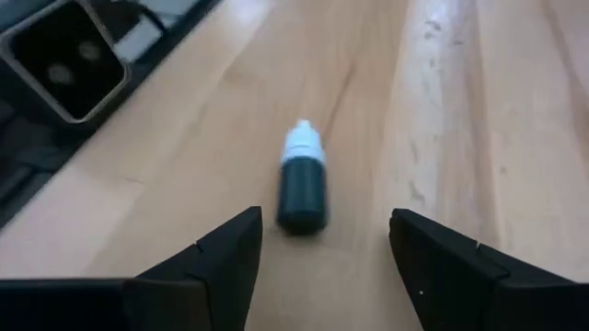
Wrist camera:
[request] How far left or right should I steer the arm to line up with the bottle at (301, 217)? (in m)
[reply] left 0.009 m
[request] What vertical correction in the tool frame aligns the tool tip with the bottle? (in m)
[reply] up 0.005 m
